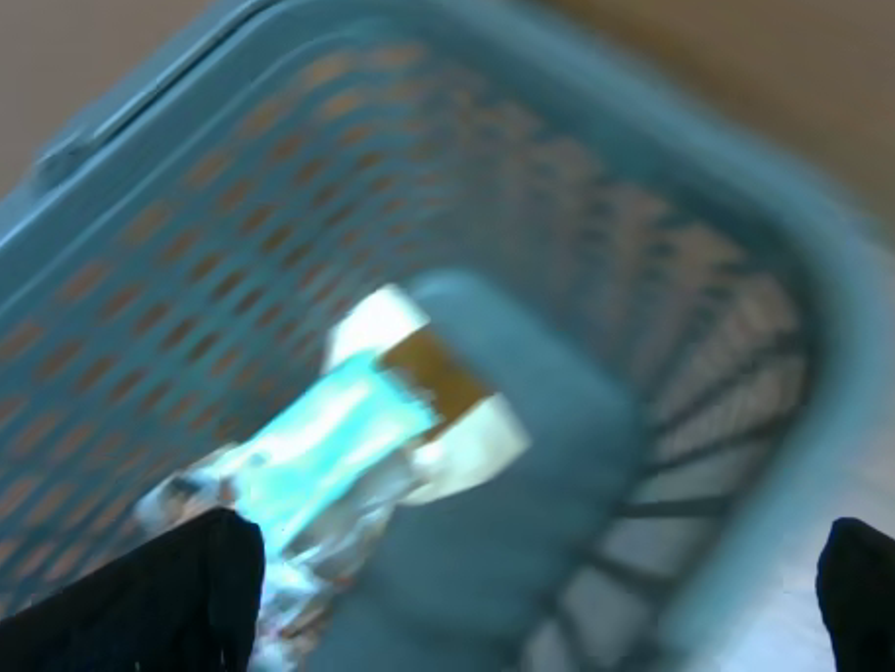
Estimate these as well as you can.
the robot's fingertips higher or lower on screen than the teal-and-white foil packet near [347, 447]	Lower
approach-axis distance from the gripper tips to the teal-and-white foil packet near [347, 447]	0.249 m
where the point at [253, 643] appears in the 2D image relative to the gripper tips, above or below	Below
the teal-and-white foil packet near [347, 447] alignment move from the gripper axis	Left: 0.116 m / down: 0.173 m
